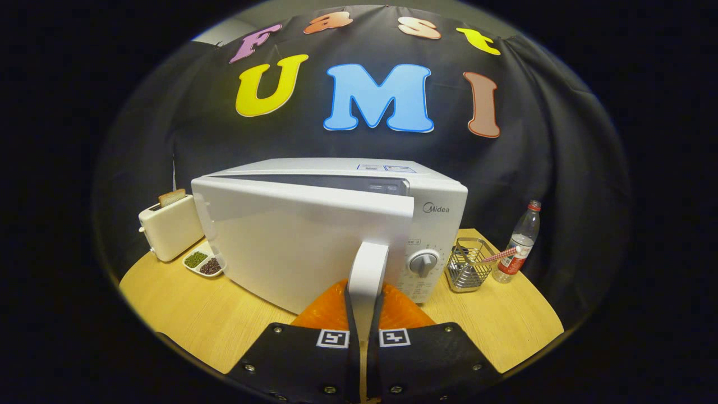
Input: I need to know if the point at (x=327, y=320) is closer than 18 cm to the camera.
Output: yes
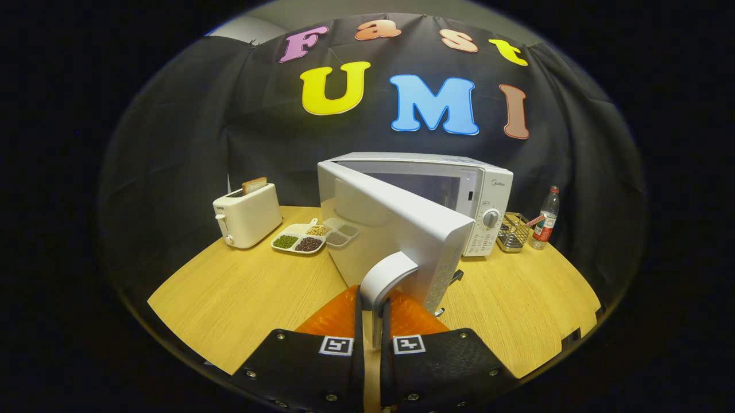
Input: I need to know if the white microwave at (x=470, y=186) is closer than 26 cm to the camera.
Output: no
